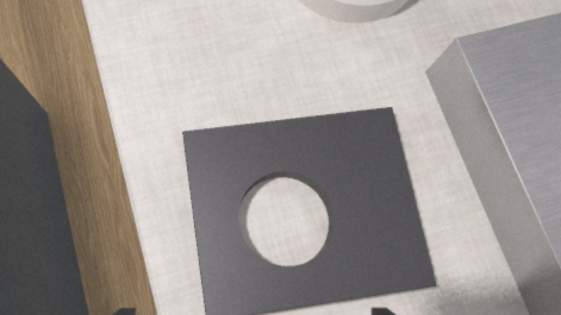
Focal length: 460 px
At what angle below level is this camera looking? 70 deg
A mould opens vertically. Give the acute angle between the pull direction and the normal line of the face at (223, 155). 0 deg
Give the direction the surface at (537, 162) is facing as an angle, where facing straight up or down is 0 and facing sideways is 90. 0 deg
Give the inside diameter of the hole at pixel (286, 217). 49 mm
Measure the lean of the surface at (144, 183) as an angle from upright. 90 deg
